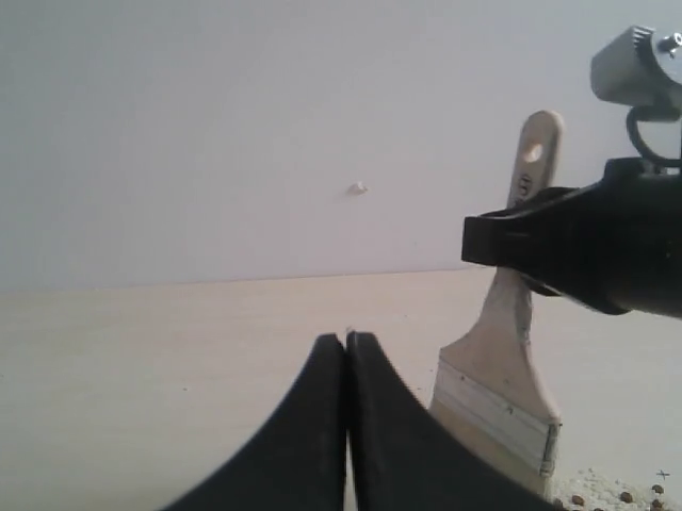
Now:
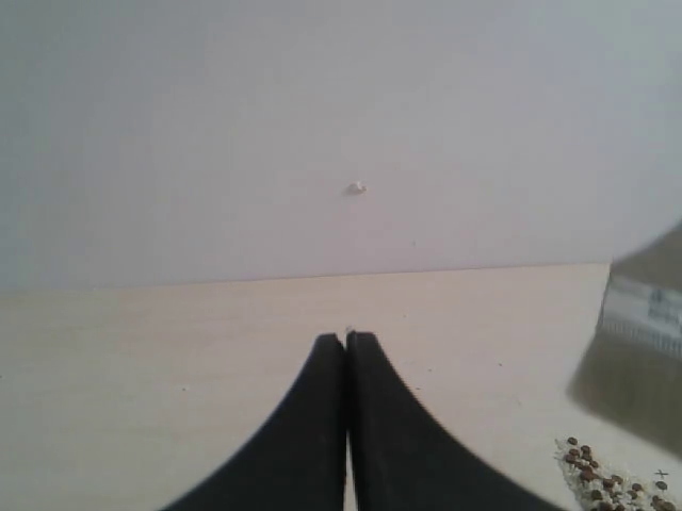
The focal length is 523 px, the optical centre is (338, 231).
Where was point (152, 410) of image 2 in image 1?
[153, 411]
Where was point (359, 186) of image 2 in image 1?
[360, 187]
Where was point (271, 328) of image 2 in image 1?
[271, 329]
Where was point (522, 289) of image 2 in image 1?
hidden
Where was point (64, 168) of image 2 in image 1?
[64, 169]
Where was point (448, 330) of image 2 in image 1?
[448, 330]
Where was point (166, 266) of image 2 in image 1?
[166, 267]
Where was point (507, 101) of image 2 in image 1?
[508, 101]
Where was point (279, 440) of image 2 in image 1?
on the gripper
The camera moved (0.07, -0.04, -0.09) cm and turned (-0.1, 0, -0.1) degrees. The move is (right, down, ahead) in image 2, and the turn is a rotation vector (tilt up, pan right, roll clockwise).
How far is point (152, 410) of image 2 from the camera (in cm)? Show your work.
In image 1: (153, 411)
Lens distortion: small
Corrected for the turn = (153, 411) rotated by (0.1, 0, 0.1) degrees = (153, 410)
Shift in x = 153 - 152 = 1 px, too small to triangulate
Estimated depth ~ 45.6 cm
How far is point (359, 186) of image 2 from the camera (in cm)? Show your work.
In image 1: (360, 187)
Lens distortion: small
Corrected for the turn = (360, 187) rotated by (0.1, 0, 0.1) degrees = (360, 186)
Shift in x = 360 - 359 = 1 px, too small to triangulate
Estimated depth ~ 67.7 cm
